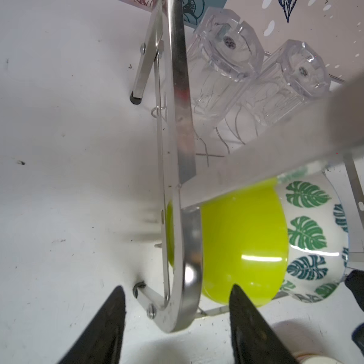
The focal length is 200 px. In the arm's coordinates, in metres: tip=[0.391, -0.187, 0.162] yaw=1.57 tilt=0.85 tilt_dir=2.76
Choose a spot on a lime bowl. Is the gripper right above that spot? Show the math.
Lime bowl: at (242, 240)
Spot straight below the gripper: (121, 268)
Error right in the picture ≈ 0.050 m
Error up in the picture ≈ 0.024 m
Picture right, in the arm's axes = (cos(yaw), sin(yaw)) = (cos(1.57), sin(1.57)) = (0.001, 1.000)
Picture up, in the arm's axes = (-sin(yaw), cos(yaw)) = (-1.000, 0.001)
Move = error right × picture right + error up × picture up = 0.050 × (0.001, 1.000) + 0.024 × (-1.000, 0.001) = (-0.024, 0.050) m
Goal = tip + move = (0.391, -0.187) + (-0.024, 0.050) = (0.367, -0.137) m
Distance to move = √((-0.024)² + 0.050²) = 0.055 m
Lined up (within 0.02 m)? 0.055 ≥ 0.02, so no
